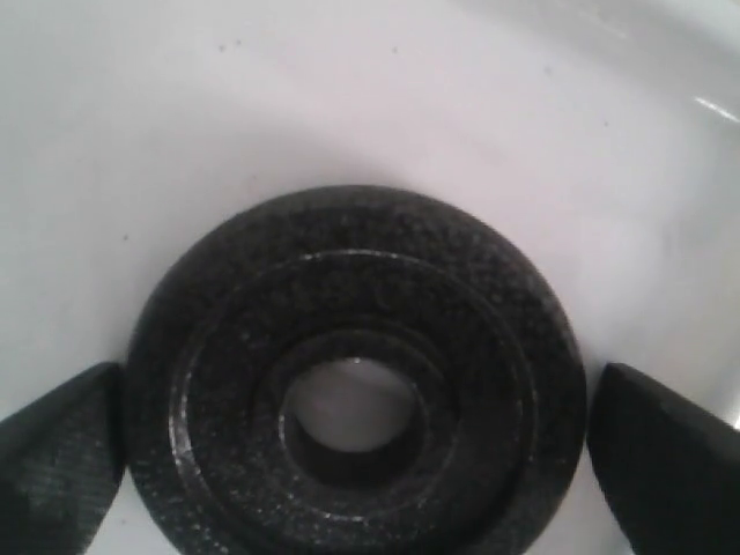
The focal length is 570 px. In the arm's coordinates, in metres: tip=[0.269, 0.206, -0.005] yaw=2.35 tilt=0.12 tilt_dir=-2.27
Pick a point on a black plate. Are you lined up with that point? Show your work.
Black plate: pixel (463, 346)
Going straight down, the gripper lands at: (365, 404)
Offset right in the picture ≈ 0.017 m
Offset up in the picture ≈ 0.020 m
Picture right, in the arm's axes = (cos(yaw), sin(yaw)) = (cos(2.35), sin(2.35)) = (-0.703, 0.711)
Picture up, in the arm's axes = (-sin(yaw), cos(yaw)) = (-0.711, -0.703)
Move = offset right * picture right + offset up * picture up = 0.017 * (-0.703, 0.711) + 0.020 * (-0.711, -0.703) = (-0.026, -0.002) m
Target = tip + move = (0.269, 0.206) + (-0.026, -0.002) = (0.243, 0.204) m
Distance to move = sqrt((-0.026)^2 + (-0.002)^2) = 0.026 m
Lined up (within 0.02 m)? 0.026 >= 0.02, so no
